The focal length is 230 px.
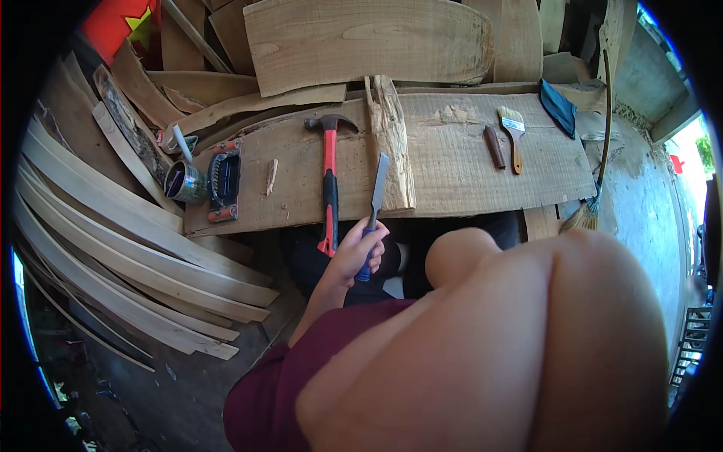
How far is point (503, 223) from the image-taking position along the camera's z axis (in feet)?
1.740

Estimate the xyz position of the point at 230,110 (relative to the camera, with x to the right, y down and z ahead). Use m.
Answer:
(-0.405, -0.367, 0.533)

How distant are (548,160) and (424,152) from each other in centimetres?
36.2

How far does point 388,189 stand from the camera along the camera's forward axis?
0.449m

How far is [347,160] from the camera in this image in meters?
0.509

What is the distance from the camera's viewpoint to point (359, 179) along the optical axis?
1.648ft

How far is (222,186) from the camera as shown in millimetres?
506

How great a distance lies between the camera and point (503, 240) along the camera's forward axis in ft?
1.760

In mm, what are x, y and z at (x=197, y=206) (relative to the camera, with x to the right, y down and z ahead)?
(-485, -79, 537)

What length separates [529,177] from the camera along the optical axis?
460 mm

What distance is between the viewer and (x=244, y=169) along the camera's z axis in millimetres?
534

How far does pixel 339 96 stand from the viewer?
1.686 ft

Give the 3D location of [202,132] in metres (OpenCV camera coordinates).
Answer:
(-0.581, -0.360, 0.615)

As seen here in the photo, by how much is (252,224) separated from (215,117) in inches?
15.17
